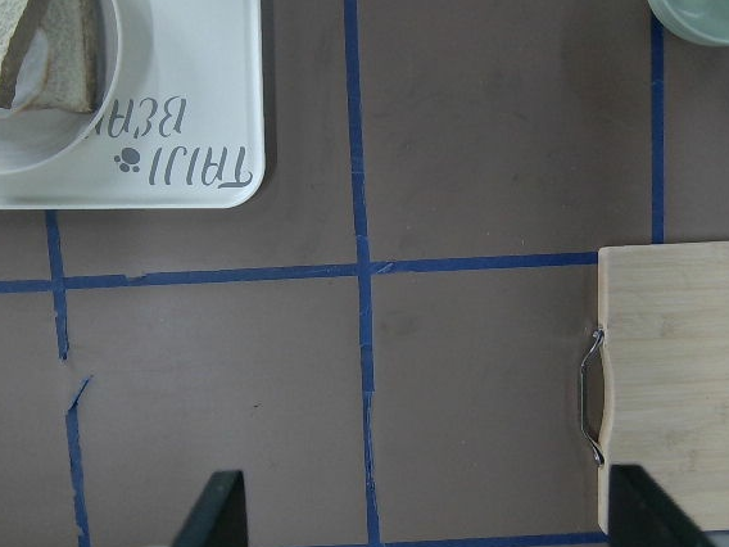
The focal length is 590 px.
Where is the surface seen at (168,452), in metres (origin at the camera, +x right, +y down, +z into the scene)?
(-0.161, 0.148, 0.498)

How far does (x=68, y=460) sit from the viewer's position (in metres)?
0.50

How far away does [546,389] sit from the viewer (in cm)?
48.7

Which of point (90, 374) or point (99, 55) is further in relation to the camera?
point (90, 374)

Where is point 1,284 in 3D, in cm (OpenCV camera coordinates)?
(-28.8, 0.9, 48.0)

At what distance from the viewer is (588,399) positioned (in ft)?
1.59

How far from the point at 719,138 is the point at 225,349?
430 millimetres

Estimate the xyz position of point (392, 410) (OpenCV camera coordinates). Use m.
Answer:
(0.023, 0.113, 0.492)

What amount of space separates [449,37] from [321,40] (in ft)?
0.33

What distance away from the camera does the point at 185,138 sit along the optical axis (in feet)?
1.53

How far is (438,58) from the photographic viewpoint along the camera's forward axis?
0.46m

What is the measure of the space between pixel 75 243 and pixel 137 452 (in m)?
0.18

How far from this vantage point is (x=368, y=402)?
0.49 metres

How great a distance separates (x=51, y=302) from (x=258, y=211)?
0.593 feet

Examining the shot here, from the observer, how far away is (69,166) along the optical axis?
1.549ft

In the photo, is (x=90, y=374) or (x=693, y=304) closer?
(x=693, y=304)

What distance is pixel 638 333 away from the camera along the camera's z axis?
0.46 meters

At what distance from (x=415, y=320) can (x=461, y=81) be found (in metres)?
0.19

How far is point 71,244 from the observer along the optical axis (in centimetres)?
47.8

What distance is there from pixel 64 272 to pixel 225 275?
0.13m
